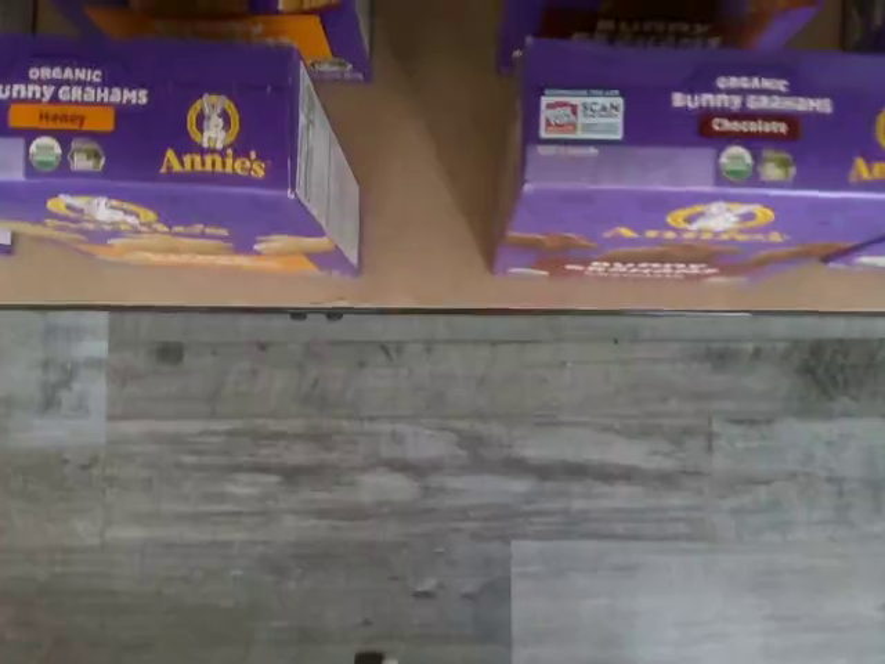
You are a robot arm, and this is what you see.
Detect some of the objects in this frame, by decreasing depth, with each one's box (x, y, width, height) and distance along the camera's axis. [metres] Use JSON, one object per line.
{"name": "purple snack box", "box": [496, 40, 389, 239], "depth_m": 0.253}
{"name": "purple snack box", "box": [0, 36, 360, 238], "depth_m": 0.251}

